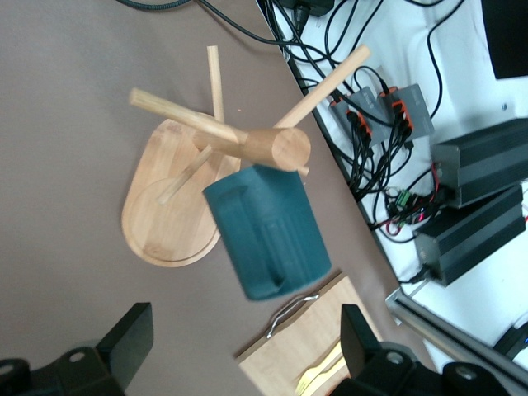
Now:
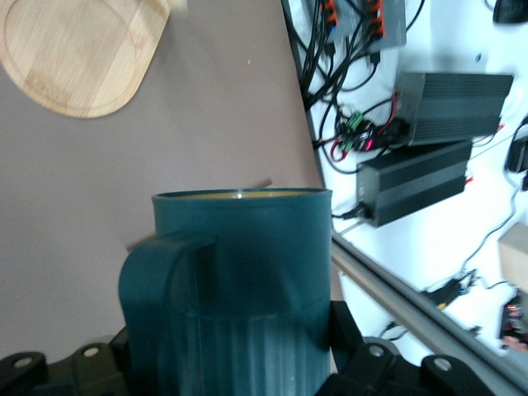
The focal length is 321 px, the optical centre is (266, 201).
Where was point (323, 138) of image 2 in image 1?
[378, 220]
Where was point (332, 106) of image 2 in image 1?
[380, 193]
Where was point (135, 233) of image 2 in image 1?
[238, 341]
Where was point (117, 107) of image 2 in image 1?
[212, 250]
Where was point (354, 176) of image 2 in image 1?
[412, 242]
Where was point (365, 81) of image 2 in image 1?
[404, 163]
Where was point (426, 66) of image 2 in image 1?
[456, 132]
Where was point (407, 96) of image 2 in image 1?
[446, 166]
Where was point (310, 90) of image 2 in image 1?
[359, 187]
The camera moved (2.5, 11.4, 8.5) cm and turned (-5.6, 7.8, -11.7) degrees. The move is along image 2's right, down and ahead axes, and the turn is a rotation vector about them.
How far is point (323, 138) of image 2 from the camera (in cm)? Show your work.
Same point in image 1: (378, 220)
Lens distortion: small
With the camera's turn undone = (378, 220) rotated by (5.6, -7.8, 11.7) degrees = (328, 206)
Parallax in y = 206 - 138 = 68 px
Pixels from centre = 206 - 201 = 5 px
Depth = (focal length * move down - pixels from centre * move ahead) / parallax = (321 * 11.4 - 5 * 8.5) / 68 = (3659.4 - 42.5) / 68 = 3616.9 / 68 = 53.2 cm
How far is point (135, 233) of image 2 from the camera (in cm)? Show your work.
Same point in image 1: (238, 341)
Lens distortion: small
With the camera's turn undone = (238, 341) rotated by (5.6, -7.8, 11.7) degrees = (171, 296)
Parallax in y = 296 - 233 = 63 px
Pixels from centre = 296 - 201 = 95 px
Depth = (focal length * move down - pixels from centre * move ahead) / parallax = (321 * 11.4 - 95 * 8.5) / 63 = (3659.4 - 807.5) / 63 = 2851.9 / 63 = 45.3 cm
